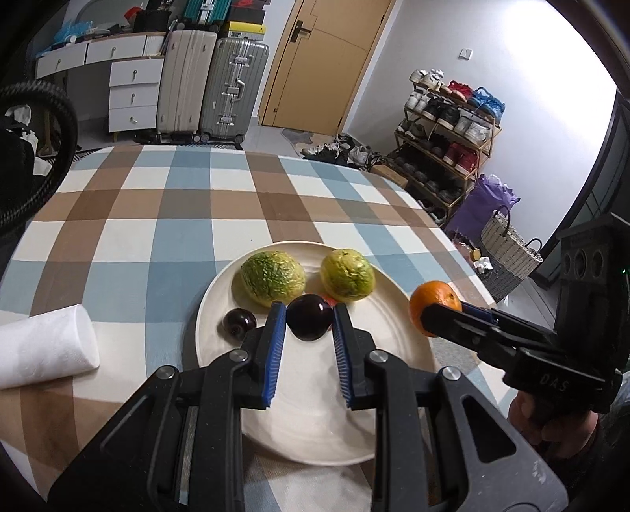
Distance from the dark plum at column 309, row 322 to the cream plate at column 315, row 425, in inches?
~4.1 inches
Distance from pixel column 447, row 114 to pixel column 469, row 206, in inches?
~26.6 inches
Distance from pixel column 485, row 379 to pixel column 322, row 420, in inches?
~9.5 inches
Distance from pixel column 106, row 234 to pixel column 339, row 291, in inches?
~10.8 inches
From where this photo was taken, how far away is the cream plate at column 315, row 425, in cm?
~15.1 centimetres
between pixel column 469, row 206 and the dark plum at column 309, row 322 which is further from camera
Pixel column 469, row 206
